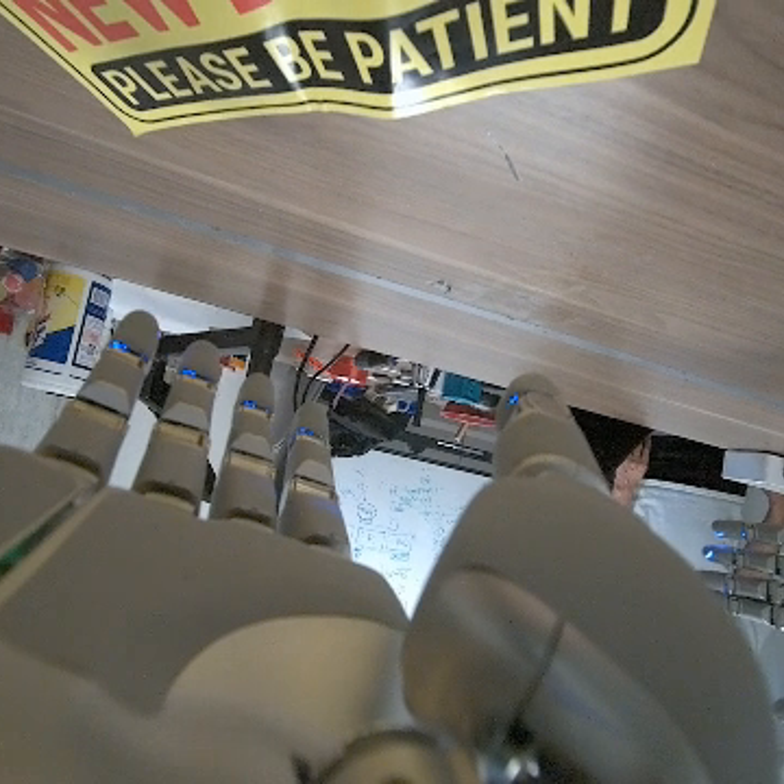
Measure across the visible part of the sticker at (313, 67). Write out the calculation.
True size ≈ 26.1 cm
Opposite edges: (64, 67), (678, 67)
Apparent size = 678 - 64 = 614 px
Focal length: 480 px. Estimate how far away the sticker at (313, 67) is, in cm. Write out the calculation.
Depth = focal length · true size / apparent size = 480 · 26.1 / 614 = 20.4 cm
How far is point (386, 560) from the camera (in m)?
2.155
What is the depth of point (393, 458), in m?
2.146
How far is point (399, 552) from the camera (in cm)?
215.6
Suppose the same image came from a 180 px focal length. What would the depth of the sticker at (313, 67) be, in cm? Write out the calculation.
Depth = focal length · true size / apparent size = 180 · 26.1 / 614 = 7.7 cm
